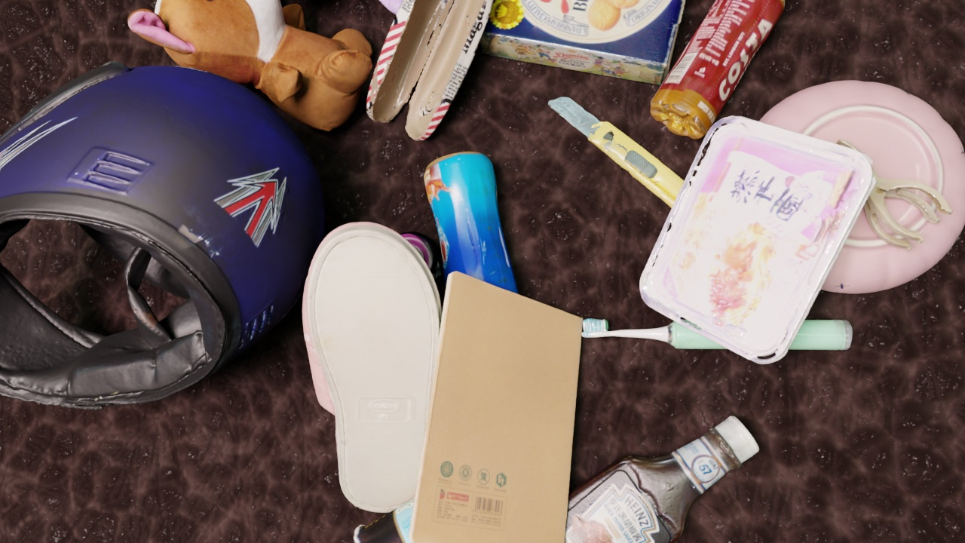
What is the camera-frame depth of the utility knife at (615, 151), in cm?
64.2
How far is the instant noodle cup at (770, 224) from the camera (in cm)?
56.4
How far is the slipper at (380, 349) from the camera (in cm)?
58.8
